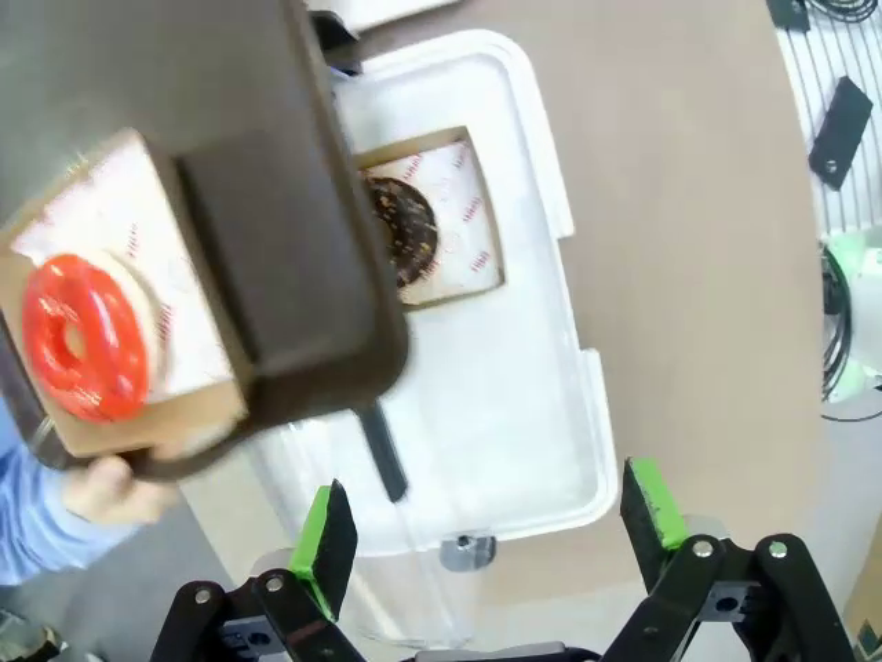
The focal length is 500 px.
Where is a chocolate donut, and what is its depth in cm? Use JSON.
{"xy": [403, 207], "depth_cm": 38.0}
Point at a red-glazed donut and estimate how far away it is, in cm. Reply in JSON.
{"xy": [99, 382], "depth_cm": 19.4}
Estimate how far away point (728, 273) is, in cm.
39.5
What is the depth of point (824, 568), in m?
1.444
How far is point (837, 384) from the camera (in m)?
0.533
